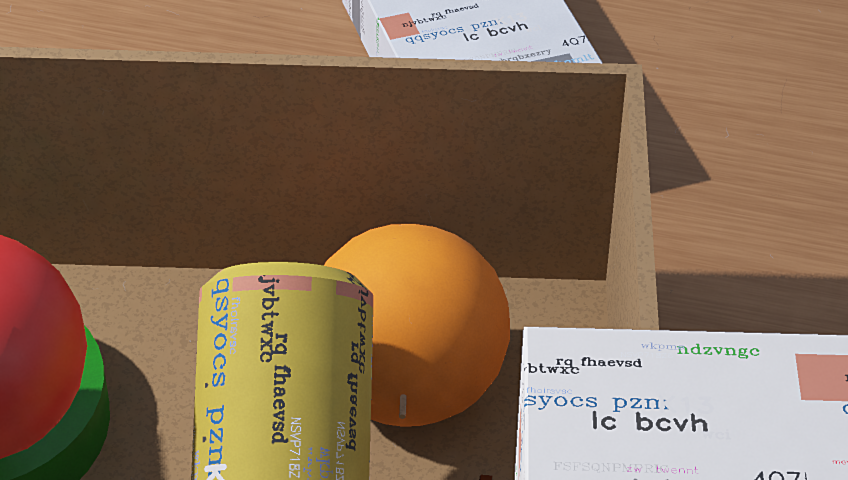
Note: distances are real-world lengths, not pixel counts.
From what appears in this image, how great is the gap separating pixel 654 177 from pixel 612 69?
141 millimetres

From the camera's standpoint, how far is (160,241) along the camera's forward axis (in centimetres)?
87.3

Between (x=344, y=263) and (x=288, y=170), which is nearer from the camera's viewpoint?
(x=344, y=263)

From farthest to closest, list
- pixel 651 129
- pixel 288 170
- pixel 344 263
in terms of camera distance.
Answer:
1. pixel 651 129
2. pixel 288 170
3. pixel 344 263

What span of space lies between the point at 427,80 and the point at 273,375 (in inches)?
6.63

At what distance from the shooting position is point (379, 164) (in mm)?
837

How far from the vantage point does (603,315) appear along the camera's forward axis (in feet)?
2.84

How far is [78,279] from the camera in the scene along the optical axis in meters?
0.88

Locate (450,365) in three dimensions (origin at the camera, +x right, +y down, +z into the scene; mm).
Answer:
(10, 48, 772)

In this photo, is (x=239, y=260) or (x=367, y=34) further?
(x=367, y=34)

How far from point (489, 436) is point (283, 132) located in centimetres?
15.0

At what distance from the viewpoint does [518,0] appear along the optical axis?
969 mm

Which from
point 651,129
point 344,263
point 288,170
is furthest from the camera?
point 651,129

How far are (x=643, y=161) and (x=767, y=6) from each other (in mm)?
292

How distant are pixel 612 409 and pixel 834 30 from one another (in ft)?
2.01

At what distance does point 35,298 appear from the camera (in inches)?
26.47

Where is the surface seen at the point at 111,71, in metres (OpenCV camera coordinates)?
(-0.125, -0.067, 0.806)

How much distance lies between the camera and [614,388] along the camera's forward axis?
443mm

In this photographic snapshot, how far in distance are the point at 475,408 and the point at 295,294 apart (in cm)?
15.6

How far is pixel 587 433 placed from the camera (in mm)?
434

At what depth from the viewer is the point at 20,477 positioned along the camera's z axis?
771 millimetres

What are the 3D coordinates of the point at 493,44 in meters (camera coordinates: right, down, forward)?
(0.033, -0.092, 0.945)

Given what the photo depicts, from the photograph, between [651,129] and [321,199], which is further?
[651,129]
